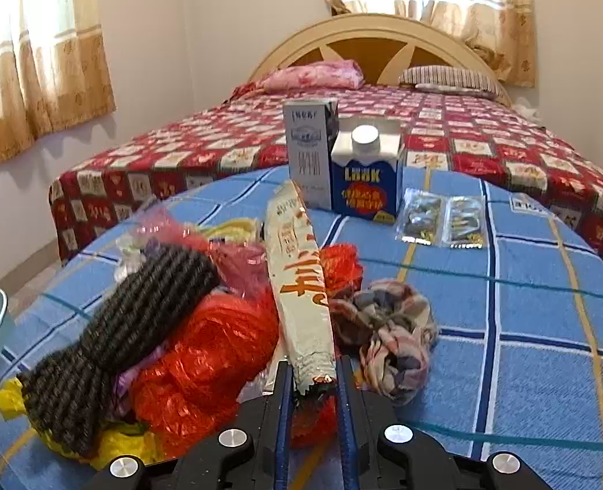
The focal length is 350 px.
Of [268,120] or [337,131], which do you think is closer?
[337,131]

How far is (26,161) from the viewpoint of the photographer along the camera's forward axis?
1.496m

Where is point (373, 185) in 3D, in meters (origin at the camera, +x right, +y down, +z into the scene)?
(0.078, -0.065, 0.376)

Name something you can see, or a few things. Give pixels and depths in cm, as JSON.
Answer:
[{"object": "blue checked cloth", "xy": [515, 364], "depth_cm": 18.5}, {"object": "grey knit cloth", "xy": [130, 330], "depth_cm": 15.0}, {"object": "plaid rag", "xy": [388, 335], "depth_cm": 18.9}, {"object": "long silver wrapper", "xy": [299, 277], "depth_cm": 15.0}, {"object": "blister pack", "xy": [436, 214], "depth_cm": 37.8}]

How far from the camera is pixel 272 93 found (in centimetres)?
211.8

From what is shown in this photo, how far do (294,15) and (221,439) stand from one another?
2.869 meters

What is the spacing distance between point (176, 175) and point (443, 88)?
176.0cm

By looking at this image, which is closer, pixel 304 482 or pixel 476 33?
pixel 304 482

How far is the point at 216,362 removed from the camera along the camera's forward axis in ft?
0.467

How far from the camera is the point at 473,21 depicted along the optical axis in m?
1.898

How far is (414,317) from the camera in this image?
0.733 ft

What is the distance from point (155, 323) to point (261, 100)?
1872 millimetres

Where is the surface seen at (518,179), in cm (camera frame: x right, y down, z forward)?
(38.0, -12.5, 53.6)

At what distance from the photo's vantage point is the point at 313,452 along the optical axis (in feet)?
0.506

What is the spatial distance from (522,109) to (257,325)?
2448 mm

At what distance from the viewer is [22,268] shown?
1.534m

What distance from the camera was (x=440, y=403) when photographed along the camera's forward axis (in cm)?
17.3

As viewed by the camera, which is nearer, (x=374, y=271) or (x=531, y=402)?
(x=531, y=402)
